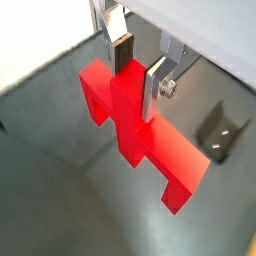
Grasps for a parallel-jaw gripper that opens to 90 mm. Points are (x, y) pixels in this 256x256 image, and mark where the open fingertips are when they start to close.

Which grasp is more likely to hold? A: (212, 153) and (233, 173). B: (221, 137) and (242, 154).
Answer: B

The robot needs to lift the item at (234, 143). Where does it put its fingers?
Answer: [[228, 137], [239, 148]]

